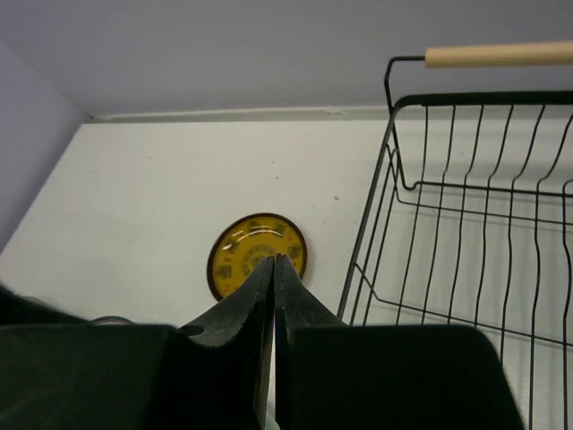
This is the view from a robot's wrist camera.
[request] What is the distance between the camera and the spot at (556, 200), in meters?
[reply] 0.423 meters.
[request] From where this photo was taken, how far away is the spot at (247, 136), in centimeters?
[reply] 64.0 centimeters.
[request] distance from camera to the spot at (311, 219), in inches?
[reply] 20.3 inches.
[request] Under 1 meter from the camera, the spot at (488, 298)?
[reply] Yep.
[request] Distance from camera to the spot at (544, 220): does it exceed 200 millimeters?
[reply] Yep.
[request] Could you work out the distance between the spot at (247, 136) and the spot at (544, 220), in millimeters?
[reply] 464 millimeters.
